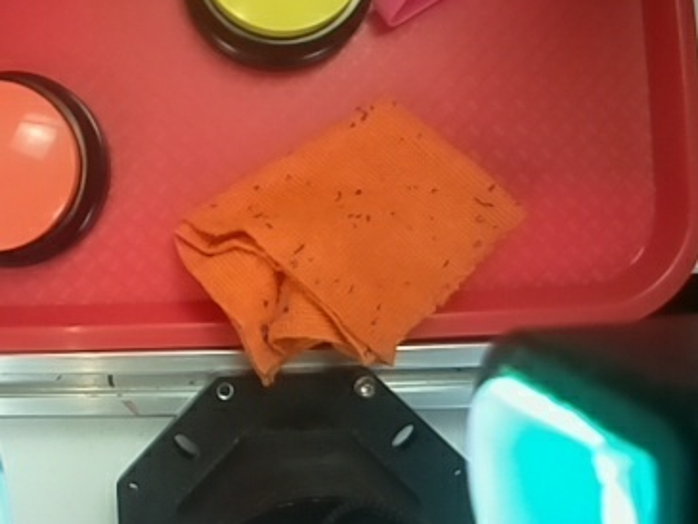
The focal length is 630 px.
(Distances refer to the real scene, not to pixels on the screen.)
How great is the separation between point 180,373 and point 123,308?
41 millimetres

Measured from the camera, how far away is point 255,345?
0.26m

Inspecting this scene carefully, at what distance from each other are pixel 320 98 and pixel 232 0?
6.4 cm

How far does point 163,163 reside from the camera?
0.952 ft

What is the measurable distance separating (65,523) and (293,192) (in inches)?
7.46

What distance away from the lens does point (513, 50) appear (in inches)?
12.63

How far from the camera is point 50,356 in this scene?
28.2 centimetres

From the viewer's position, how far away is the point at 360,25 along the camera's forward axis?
29.8 centimetres

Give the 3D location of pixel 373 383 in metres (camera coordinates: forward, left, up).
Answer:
(0.295, -0.011, -0.055)

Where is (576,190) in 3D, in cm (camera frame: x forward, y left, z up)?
(32.9, -11.3, 3.6)

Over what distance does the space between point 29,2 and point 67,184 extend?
0.10 meters

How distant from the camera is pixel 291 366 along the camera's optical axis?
29.1 cm

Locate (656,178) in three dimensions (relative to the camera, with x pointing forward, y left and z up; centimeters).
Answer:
(33.6, -15.5, 4.2)

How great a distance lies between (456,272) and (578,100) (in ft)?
0.39

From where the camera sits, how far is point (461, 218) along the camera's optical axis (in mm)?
290

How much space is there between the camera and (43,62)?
0.28m

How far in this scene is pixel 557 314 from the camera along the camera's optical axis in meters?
0.32

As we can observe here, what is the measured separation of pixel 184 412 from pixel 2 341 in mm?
90
